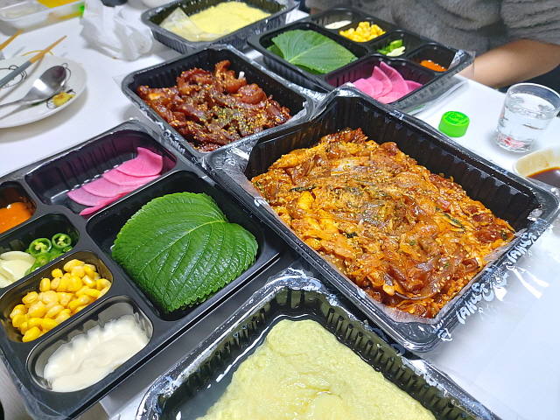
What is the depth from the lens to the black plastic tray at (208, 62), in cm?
48.9
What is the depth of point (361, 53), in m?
0.542
